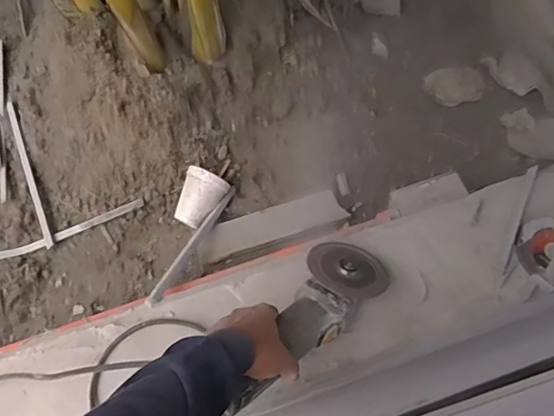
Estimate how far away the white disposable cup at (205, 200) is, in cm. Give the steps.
Opposite edges: (212, 172), (183, 223)
Actual size ≈ 10.0 cm
Apparent size = sqrt((212 - 183)^2 + (223 - 172)^2) = 59 px
Focal length ≈ 530 px
Distance from the camera = focal length * actual size / apparent size = 530 * 10.0 / 59 = 89.8 cm
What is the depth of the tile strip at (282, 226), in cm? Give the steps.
Opposite edges: (198, 249), (337, 202)
Actual size ≈ 24.6 cm
Apparent size = sqrt((337 - 198)^2 + (249 - 202)^2) = 147 px
Distance from the camera = focal length * actual size / apparent size = 530 * 24.6 / 147 = 88.7 cm
